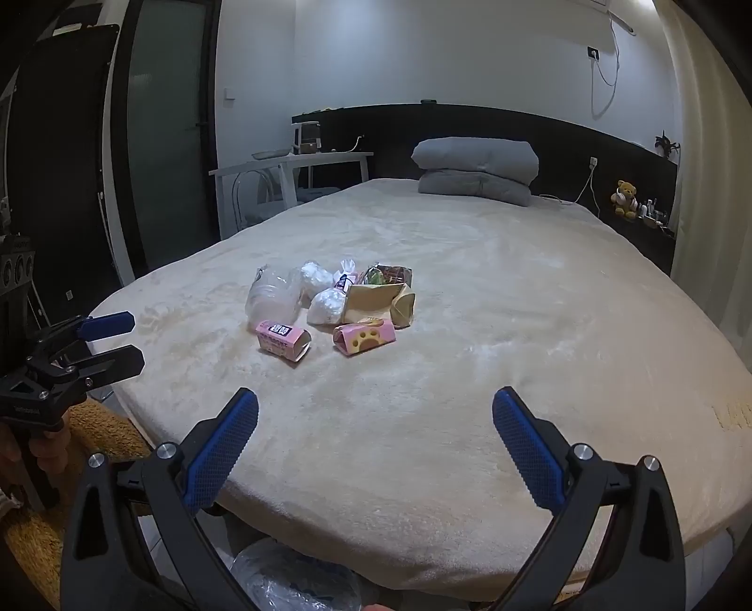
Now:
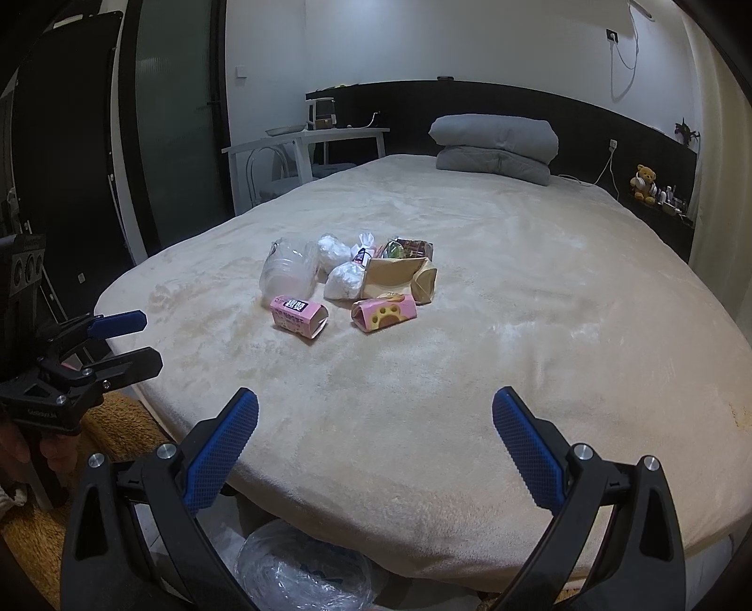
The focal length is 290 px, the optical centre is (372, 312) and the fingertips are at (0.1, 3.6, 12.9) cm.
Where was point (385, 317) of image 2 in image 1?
[365, 341]
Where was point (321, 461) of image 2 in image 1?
[305, 477]
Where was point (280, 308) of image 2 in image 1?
[265, 333]
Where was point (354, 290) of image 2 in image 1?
[336, 315]
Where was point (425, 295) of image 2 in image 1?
[403, 319]
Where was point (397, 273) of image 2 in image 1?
[376, 299]
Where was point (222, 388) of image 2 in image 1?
[210, 408]
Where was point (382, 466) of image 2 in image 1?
[363, 479]
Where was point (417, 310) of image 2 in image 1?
[395, 334]
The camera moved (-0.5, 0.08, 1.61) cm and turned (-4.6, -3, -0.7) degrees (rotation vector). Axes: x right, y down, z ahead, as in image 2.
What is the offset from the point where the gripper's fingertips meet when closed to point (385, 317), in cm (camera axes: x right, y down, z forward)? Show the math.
Same point in image 1: (365, 341)
Lens distortion: small
Without the rotation = (365, 341) rotated by (4.6, 3, 0.7) degrees = (380, 318)
Parallax in x = 380 - 385 = -5 px, too small to triangulate
Depth by eye ~ 29.8 cm
Right of the camera = (x - centre x) * depth / focal length = (385 - 372) * 29.8 / 290 = 1.3 cm
Down from the camera = (y - centre y) * depth / focal length = (317 - 312) * 29.8 / 290 = 0.5 cm
Offset = (right, down, depth) - fingertips = (1.3, 0.5, 29.8) - (0.1, 3.6, 12.9) = (1.2, -3.1, 16.9) cm
Between the fingers? no
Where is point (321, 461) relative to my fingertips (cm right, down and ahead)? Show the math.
Same point in image 1: (305, 477)
Lens distortion: too large to triangulate
Depth by eye ~ 21.4 cm
Right of the camera ~ -4.2 cm
Down from the camera ~ 12.4 cm
Offset = (right, down, depth) - fingertips = (-4.2, 12.4, 21.4) - (0.1, 3.6, 12.9) = (-4.3, 8.8, 8.5) cm
Between the fingers? no
